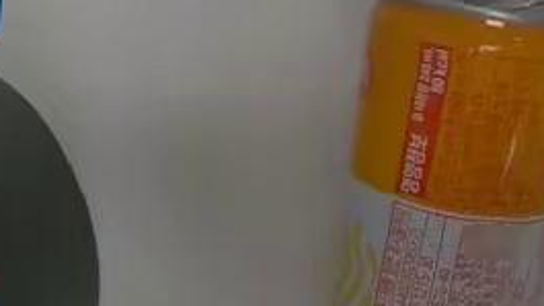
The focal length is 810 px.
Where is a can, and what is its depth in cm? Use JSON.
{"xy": [464, 132], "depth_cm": 17.7}
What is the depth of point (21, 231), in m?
0.27
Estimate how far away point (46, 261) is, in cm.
27.9
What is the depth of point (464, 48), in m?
0.17
